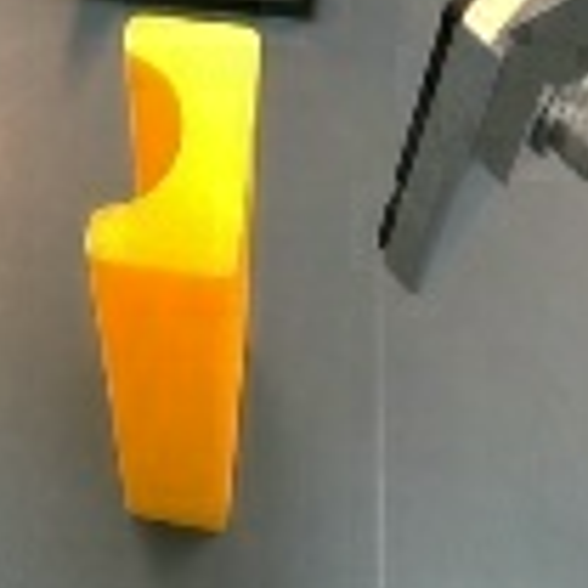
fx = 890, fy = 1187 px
In this image, the depth of point <285, 404> is roughly 26.6 centimetres.
Point <87, 426> sits 25.7 centimetres from the camera.
Of the pair point <387, 342> and point <234, 87>, the one farther out is point <387, 342>.
The camera is separated from point <398, 579> by 24.9 centimetres.
In terms of distance to the camera, between point <223, 313> and point <330, 472> the larger belongs to point <330, 472>.
The distance of point <387, 342> from point <87, 426> is about 9.2 centimetres.
